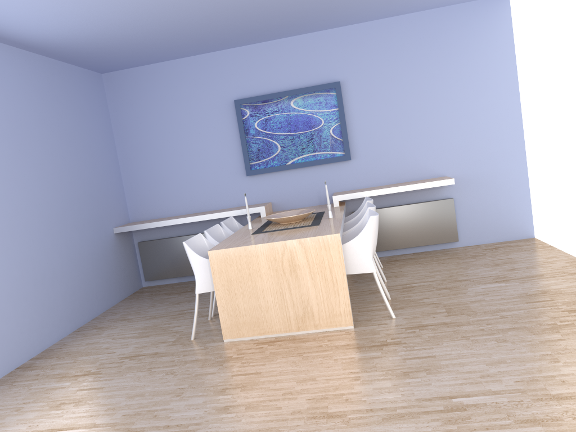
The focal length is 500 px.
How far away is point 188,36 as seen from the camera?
5.07 m

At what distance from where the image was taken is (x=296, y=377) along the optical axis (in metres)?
3.00

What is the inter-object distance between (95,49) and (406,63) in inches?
131

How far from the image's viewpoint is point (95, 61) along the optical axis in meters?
5.46

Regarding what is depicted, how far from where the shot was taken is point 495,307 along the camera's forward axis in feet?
12.0

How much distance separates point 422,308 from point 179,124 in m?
3.70

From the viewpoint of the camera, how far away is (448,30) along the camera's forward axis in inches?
217

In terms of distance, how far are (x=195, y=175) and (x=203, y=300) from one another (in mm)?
1674

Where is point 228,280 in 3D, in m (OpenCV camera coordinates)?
(-0.45, 0.49, 3.77)

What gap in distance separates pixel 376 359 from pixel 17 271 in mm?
3036

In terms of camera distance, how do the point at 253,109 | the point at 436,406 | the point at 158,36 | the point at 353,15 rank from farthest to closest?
the point at 253,109 → the point at 353,15 → the point at 158,36 → the point at 436,406

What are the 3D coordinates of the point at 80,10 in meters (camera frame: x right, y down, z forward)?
(-1.62, -1.60, 3.89)

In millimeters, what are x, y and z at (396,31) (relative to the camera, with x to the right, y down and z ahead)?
(1220, -2071, 5591)

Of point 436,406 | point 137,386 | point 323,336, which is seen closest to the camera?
point 436,406

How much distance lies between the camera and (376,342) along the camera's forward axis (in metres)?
3.35

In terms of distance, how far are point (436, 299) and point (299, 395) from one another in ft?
5.71

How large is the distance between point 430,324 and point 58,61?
4473 millimetres

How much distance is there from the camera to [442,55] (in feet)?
18.3

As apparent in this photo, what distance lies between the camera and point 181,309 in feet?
16.4

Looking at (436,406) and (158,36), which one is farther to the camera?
(158,36)

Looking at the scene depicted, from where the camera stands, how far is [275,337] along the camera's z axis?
12.3 feet

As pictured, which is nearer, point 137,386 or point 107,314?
point 137,386

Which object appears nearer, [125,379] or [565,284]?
[125,379]
